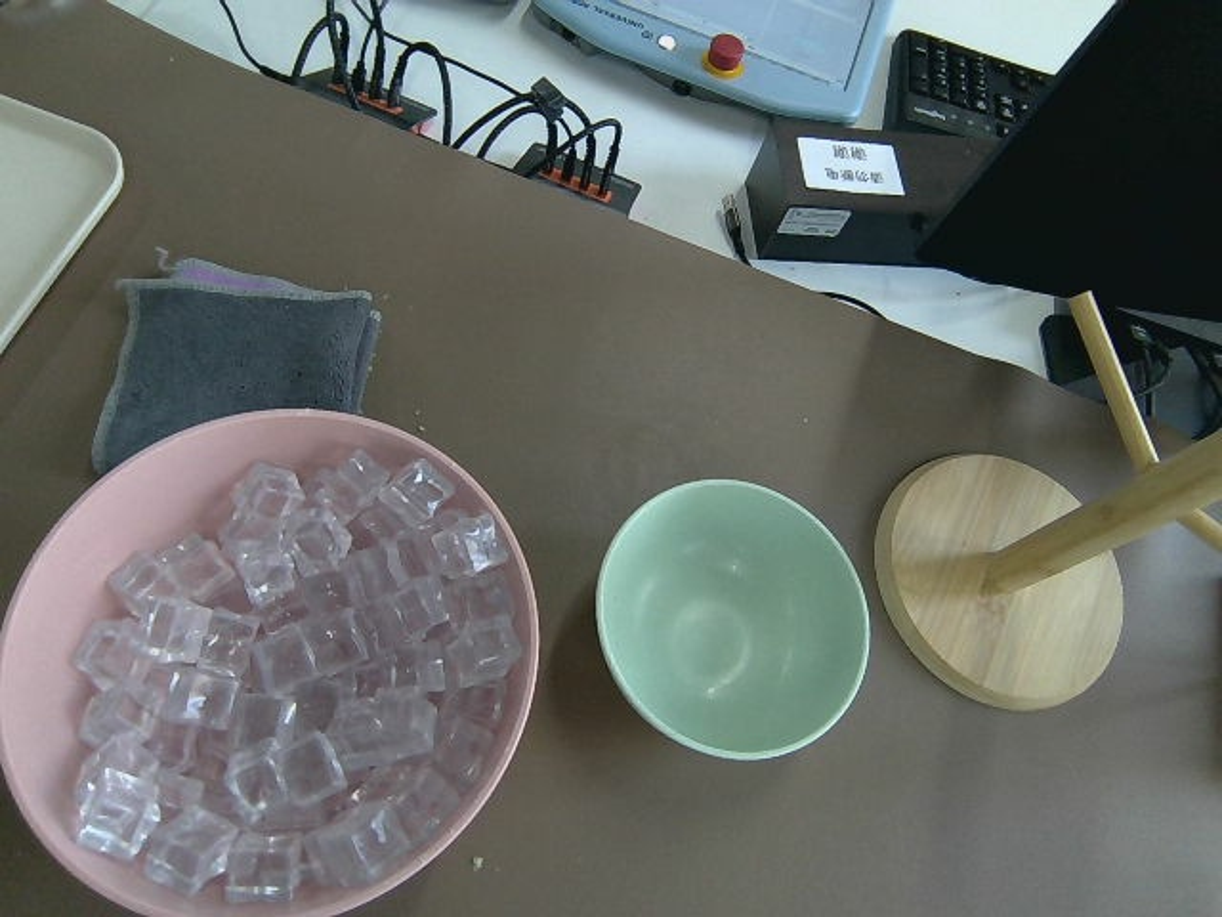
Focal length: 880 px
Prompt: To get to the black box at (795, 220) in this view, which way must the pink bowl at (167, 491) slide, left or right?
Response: Right

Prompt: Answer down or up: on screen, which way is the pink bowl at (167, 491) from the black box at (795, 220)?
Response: Down

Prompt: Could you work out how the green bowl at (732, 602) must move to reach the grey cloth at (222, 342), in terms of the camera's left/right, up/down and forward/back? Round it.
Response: 27 centimetres left; 14 centimetres up; 1 centimetre forward

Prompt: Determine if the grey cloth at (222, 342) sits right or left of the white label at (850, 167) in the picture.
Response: Left

